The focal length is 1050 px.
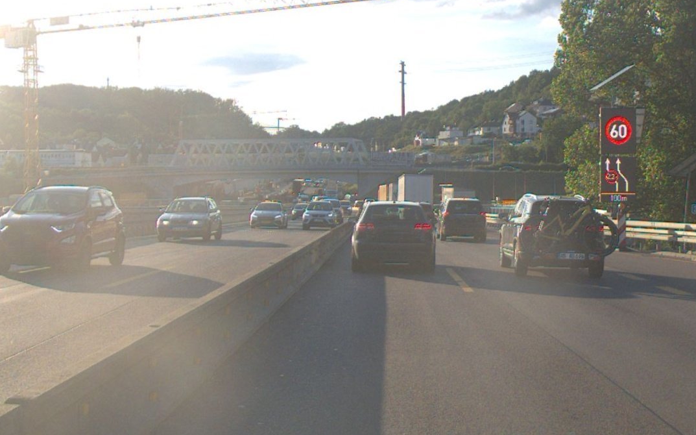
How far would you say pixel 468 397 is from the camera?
8034 mm

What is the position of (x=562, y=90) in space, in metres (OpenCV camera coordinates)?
(15.68, -8.85, 75.66)

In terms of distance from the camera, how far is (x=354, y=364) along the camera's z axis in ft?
31.8

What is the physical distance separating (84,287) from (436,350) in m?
8.82

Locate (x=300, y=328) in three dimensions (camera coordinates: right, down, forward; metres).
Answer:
(-0.55, 1.22, 12.25)

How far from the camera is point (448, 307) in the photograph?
14635 mm

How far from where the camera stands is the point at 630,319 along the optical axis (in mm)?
13268

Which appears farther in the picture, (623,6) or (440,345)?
(623,6)

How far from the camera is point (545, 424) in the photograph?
703cm

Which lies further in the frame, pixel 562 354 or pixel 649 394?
pixel 562 354

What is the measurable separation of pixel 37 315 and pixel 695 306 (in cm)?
917

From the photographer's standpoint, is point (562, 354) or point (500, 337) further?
point (500, 337)

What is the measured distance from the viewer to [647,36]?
73.0 meters

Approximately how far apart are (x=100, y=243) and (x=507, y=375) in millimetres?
13877

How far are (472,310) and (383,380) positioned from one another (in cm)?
560

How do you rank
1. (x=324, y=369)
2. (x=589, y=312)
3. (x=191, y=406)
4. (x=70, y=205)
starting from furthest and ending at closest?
(x=70, y=205) > (x=589, y=312) > (x=324, y=369) > (x=191, y=406)

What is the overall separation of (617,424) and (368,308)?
737cm

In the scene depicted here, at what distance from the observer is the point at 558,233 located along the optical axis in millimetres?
19096

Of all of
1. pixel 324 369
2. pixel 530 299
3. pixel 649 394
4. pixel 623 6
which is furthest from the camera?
pixel 623 6

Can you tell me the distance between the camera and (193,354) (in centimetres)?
826

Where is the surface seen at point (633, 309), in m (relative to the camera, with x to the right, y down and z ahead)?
(4.03, 1.24, 14.61)

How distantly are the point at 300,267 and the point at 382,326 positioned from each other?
551cm

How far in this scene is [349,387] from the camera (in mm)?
8565
